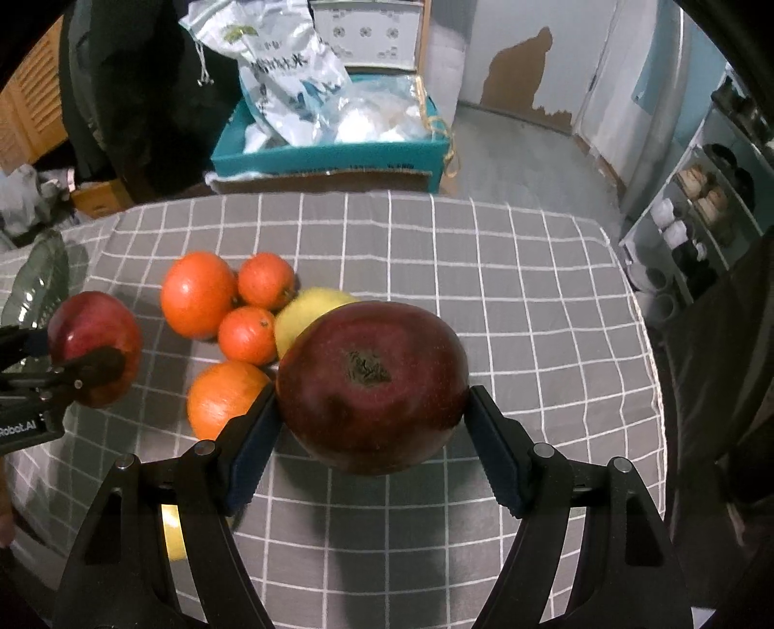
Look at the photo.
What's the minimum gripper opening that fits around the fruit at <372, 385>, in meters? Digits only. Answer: 0.07
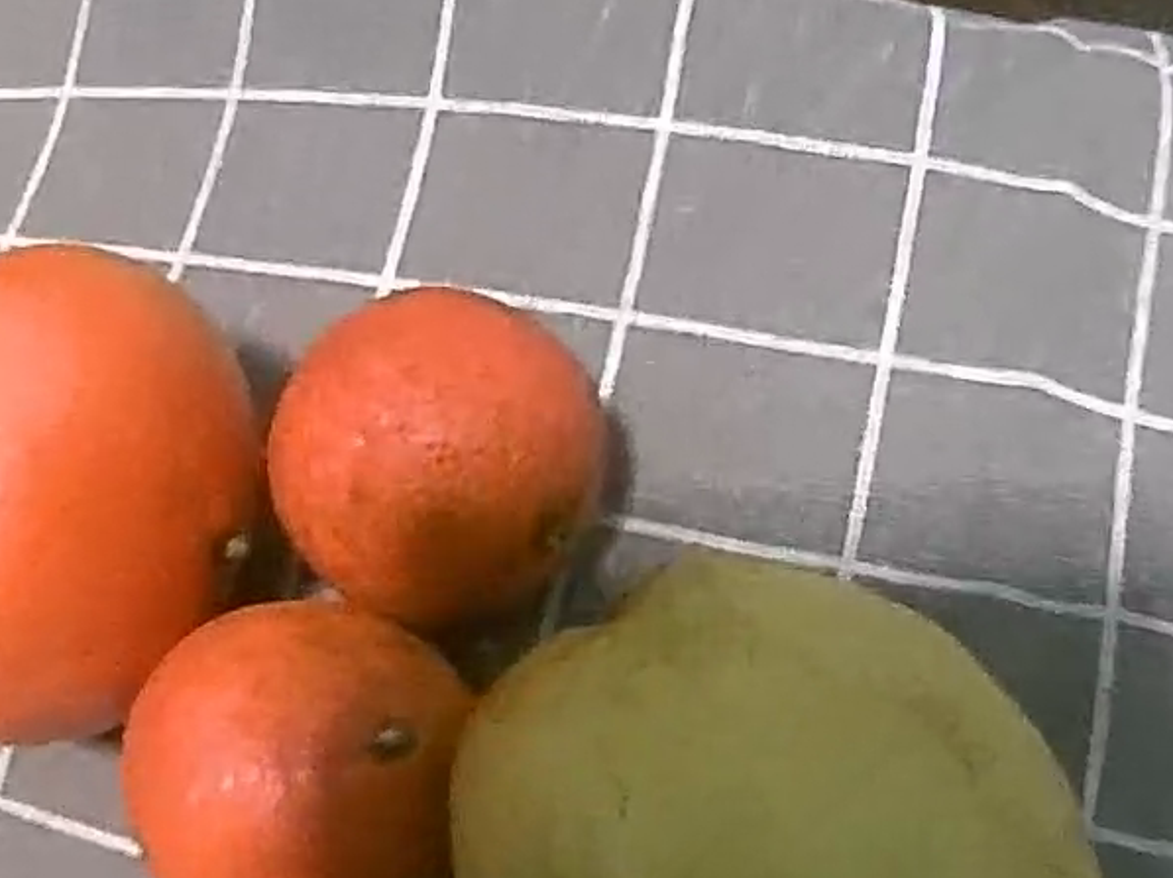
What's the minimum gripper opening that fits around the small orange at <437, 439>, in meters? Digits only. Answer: 0.04
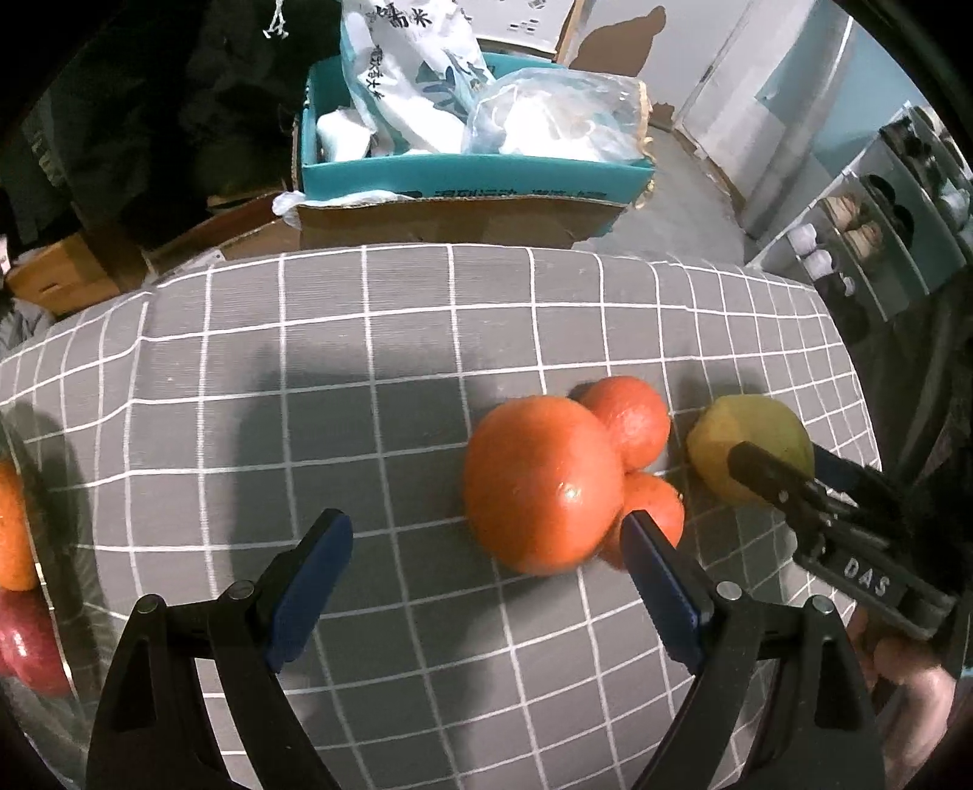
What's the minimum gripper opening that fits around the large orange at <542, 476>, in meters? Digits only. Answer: 0.05
